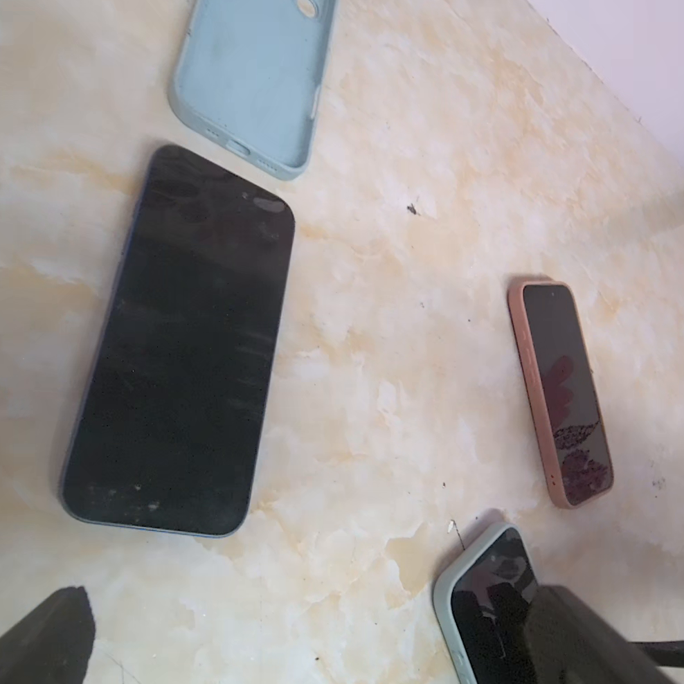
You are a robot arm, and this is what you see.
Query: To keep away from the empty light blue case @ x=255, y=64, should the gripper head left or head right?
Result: right
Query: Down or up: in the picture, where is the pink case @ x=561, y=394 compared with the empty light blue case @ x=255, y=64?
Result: down
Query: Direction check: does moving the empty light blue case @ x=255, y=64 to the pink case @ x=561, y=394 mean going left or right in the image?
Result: right
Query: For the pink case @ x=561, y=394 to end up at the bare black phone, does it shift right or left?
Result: left
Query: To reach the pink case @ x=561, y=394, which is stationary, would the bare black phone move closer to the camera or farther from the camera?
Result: farther
